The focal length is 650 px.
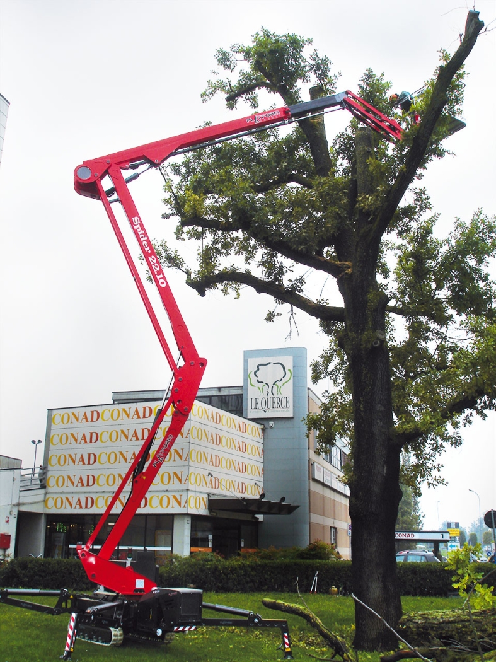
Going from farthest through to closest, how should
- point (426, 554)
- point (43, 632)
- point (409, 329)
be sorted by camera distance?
1. point (426, 554)
2. point (409, 329)
3. point (43, 632)

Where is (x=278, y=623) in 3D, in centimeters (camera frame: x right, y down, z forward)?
(49, 472, 1053)

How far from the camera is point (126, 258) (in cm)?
1358

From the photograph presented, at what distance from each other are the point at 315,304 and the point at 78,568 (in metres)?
11.9

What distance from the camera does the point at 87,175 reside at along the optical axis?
1412 cm

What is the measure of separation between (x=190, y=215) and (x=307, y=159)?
13.0 ft

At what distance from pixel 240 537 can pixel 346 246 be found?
16981mm

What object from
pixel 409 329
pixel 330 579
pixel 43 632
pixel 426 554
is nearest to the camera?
pixel 43 632

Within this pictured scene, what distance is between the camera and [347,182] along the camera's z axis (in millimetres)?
15711

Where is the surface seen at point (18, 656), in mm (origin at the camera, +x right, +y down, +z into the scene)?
(-3607, 5108, 10250)

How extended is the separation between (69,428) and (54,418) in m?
0.83

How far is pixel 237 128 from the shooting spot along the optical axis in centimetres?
1561

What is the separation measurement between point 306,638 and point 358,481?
3346mm

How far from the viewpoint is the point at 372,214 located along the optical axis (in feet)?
47.6

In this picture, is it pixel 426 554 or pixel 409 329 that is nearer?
pixel 409 329

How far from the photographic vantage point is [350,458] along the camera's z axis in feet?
54.8

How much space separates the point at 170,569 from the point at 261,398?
12.2m

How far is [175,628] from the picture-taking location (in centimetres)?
1091

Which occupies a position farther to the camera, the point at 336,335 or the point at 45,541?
the point at 45,541

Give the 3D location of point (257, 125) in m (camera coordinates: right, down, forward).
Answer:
(0.23, -4.98, 15.83)

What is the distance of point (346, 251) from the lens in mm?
15484

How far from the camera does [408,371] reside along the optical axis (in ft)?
53.8

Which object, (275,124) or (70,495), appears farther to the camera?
(70,495)
